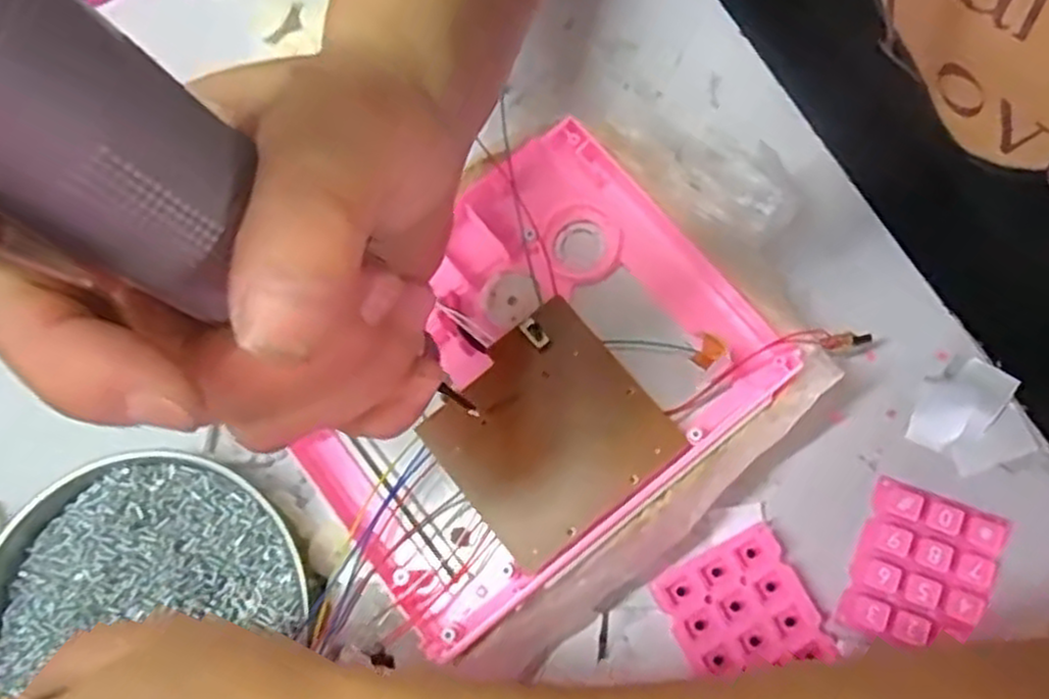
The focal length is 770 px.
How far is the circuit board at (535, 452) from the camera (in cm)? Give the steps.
Edge pixels: (466, 500), (627, 370)
Actual span ~ 7.4 cm
Apparent span = sqrt((627 - 466)**2 + (500 - 370)**2) = 207 px
Depth = focal length * actual span / apparent span = 770 * 7.4 / 207 = 27.5 cm
